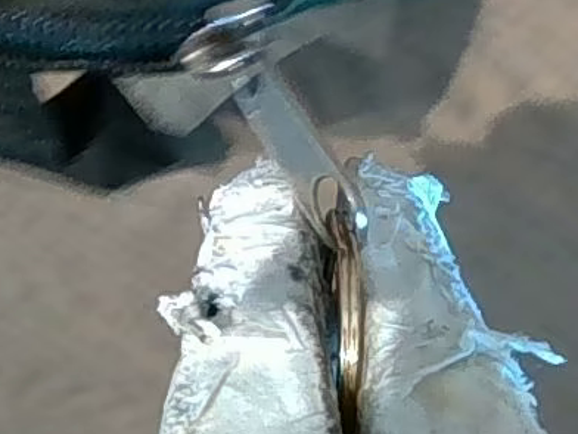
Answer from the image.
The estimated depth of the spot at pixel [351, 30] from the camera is 28.1 cm.
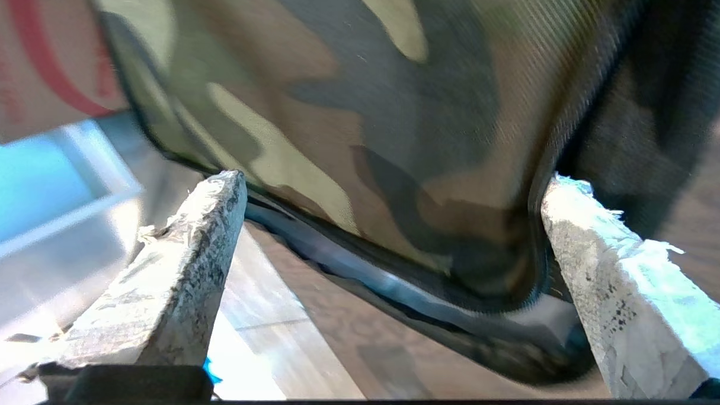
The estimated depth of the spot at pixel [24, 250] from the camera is 54.4 cm.
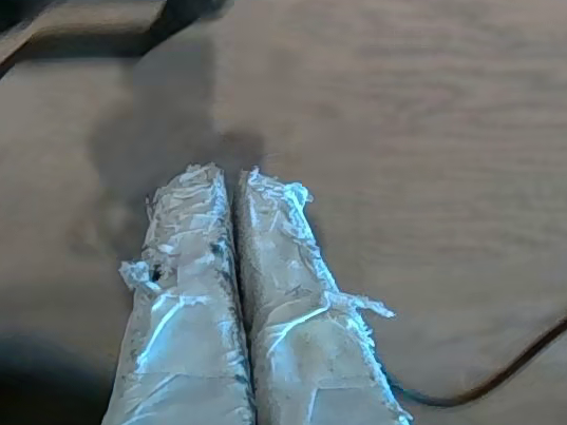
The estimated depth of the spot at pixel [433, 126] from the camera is 54.9 cm.
